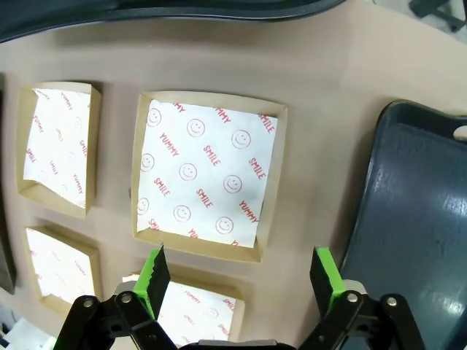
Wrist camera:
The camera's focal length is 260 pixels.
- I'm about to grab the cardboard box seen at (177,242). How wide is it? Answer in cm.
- 14.7 cm.
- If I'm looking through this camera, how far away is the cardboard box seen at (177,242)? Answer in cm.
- 27.1 cm.
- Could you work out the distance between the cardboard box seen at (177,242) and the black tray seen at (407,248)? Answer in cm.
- 25.1 cm.
